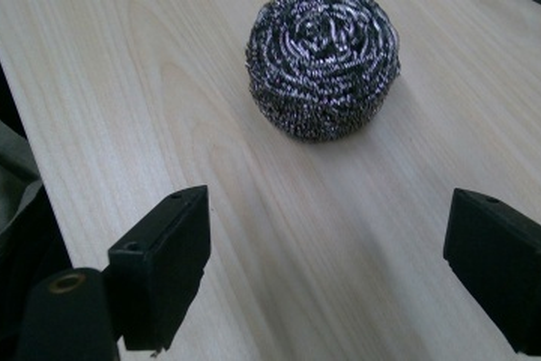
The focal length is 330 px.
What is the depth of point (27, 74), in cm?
15.5
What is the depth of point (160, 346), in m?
0.067
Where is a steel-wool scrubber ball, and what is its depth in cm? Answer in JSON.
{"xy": [323, 63], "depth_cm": 11.3}
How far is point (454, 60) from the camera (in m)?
0.159
